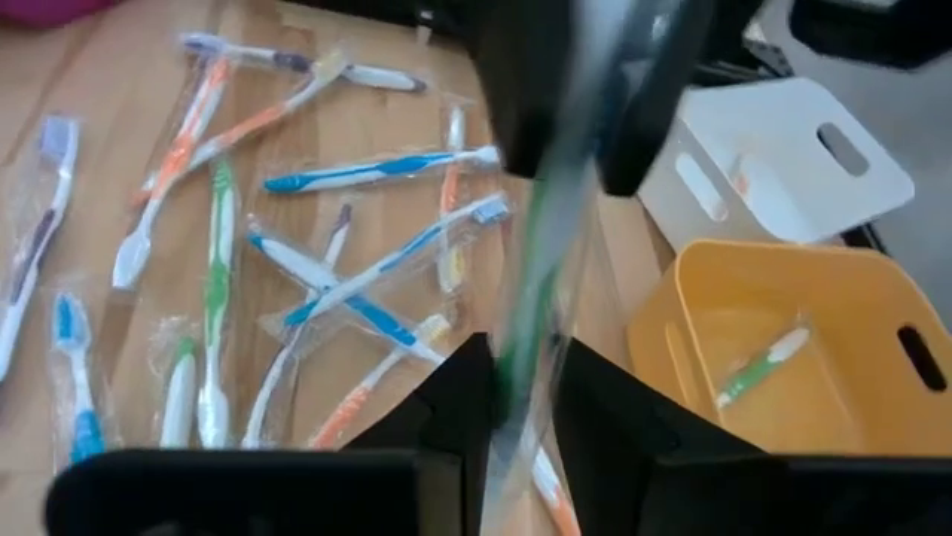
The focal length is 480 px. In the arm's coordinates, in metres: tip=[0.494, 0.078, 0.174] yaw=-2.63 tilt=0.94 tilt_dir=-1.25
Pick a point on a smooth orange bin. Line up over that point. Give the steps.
Smooth orange bin: at (774, 343)
Going straight down, the gripper lands at: (409, 477)
Offset right in the image ≈ 0.271 m
Offset up in the image ≈ 0.107 m
Image right, in the arm's axes = (cos(yaw), sin(yaw)) = (cos(-2.63), sin(-2.63)) = (-0.872, -0.490)
Image up, in the arm's axes = (-sin(yaw), cos(yaw)) = (0.490, -0.872)
Move = offset right * image right + offset up * image up = 0.271 * (-0.872, -0.490) + 0.107 * (0.490, -0.872) = (-0.184, -0.226) m
Target = tip + move = (0.494, 0.078) + (-0.184, -0.226) = (0.310, -0.148) m
Length of the move = sqrt((-0.184)^2 + (-0.226)^2) = 0.291 m
Lined up already (within 0.02 m)? 0.291 >= 0.02, so no
